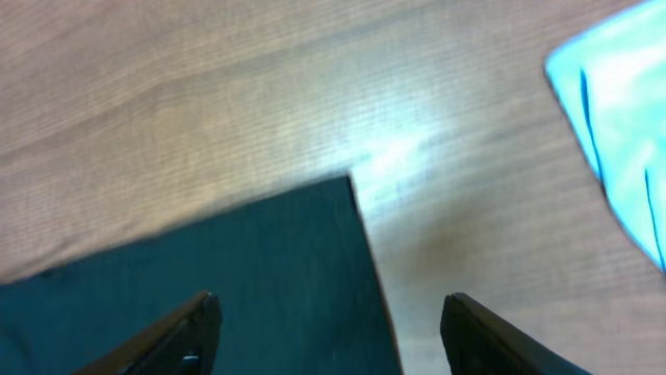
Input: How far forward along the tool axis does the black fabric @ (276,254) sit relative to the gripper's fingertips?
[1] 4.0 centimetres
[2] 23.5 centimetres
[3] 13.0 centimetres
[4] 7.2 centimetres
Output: 3
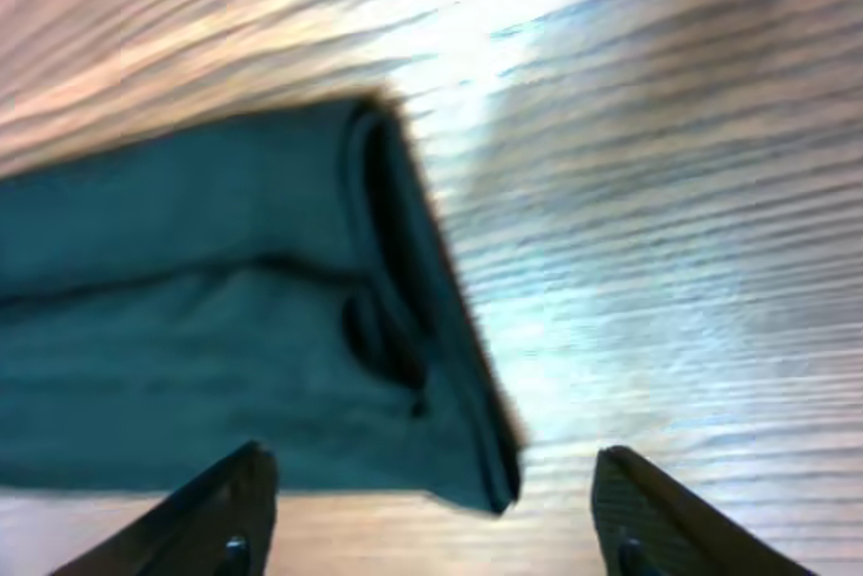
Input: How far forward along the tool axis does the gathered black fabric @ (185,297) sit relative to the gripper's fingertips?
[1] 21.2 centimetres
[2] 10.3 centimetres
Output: 2
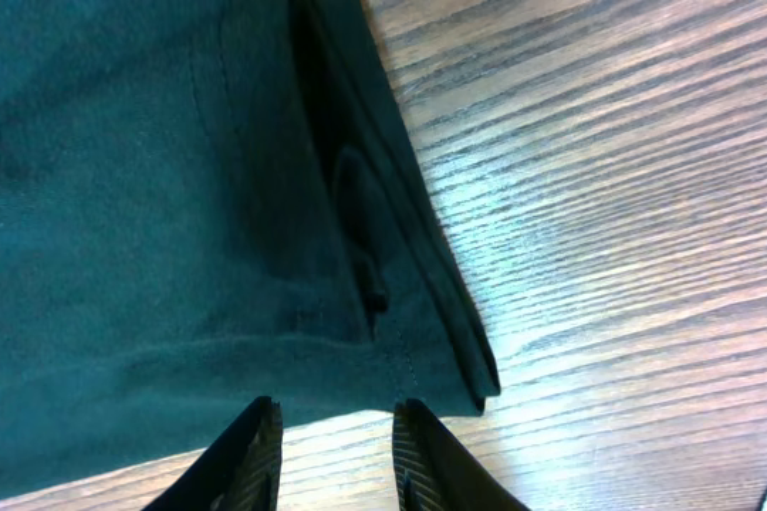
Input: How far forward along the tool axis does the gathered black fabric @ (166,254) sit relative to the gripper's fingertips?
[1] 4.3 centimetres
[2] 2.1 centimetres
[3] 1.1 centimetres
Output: 1
